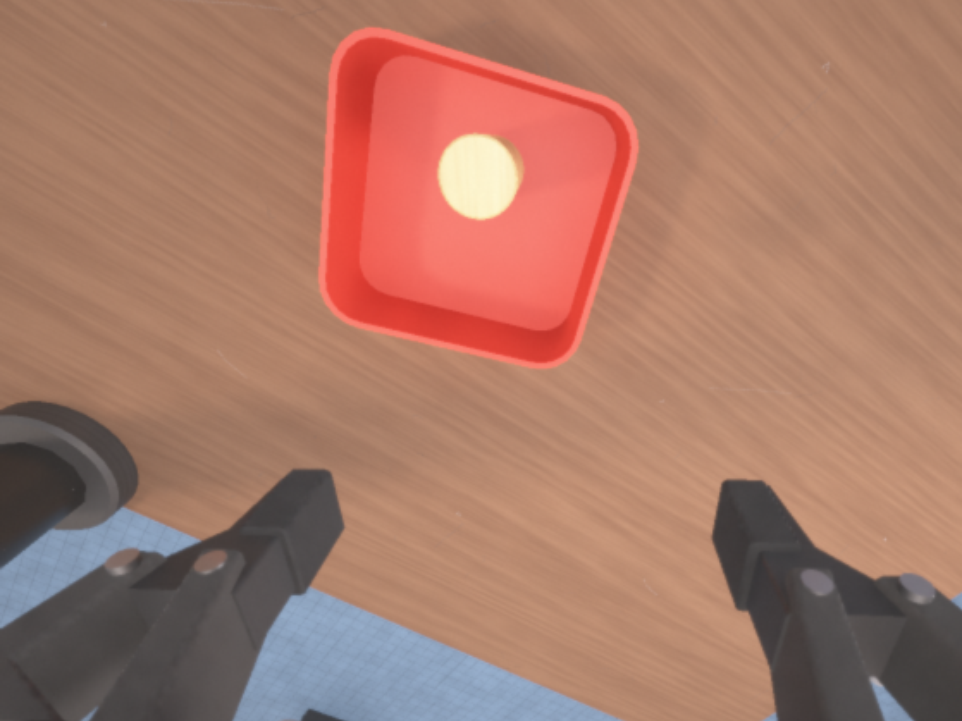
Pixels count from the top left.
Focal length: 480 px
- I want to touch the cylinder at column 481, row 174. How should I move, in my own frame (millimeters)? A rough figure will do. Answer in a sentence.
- From the current fingertip position, the cylinder at column 481, row 174 is reached by moving 26 mm left, 62 mm up and 113 mm forward.
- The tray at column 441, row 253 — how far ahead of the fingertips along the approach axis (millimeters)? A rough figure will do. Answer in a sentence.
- The gripper's remaining advance to be level with the tray at column 441, row 253 is 175 mm.
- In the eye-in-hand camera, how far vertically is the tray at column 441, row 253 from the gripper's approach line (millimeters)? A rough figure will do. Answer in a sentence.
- Aligning the fingers with the tray at column 441, row 253, as seen in the wrist camera, takes a vertical move of 20 mm up.
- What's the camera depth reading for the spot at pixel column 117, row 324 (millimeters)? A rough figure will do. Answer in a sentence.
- Judging by eye, the spot at pixel column 117, row 324 is 277 mm from the camera.
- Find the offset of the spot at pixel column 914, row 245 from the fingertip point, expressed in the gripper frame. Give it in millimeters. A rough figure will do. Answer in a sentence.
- The fingertips will meet the spot at pixel column 914, row 245 after a gripper-frame move of 196 mm right, 23 mm up and 193 mm forward.
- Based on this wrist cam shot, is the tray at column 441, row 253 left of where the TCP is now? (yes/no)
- yes
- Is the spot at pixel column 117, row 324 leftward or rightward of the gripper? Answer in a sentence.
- Relative to the gripper, the spot at pixel column 117, row 324 is on the left.
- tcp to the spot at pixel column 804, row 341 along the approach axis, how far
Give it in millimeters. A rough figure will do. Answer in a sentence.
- Counting only the direction the gripper points, the spot at pixel column 804, row 341 is ahead of the jaw tips by 191 mm.
